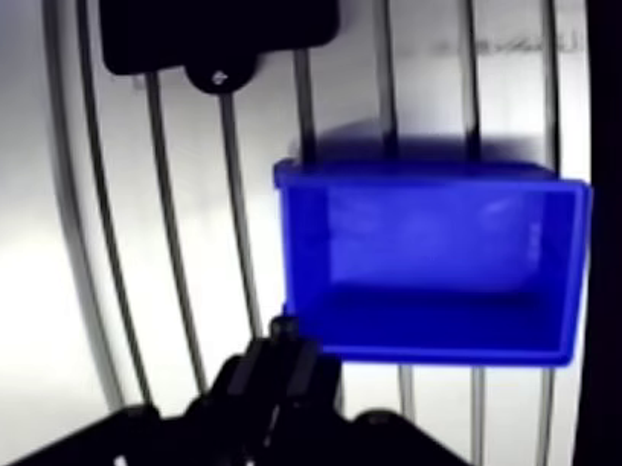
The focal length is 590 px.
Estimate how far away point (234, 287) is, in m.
0.383
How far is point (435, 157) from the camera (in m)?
0.347
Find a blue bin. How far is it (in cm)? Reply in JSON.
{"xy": [436, 248], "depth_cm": 36.7}
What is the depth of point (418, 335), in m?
0.334
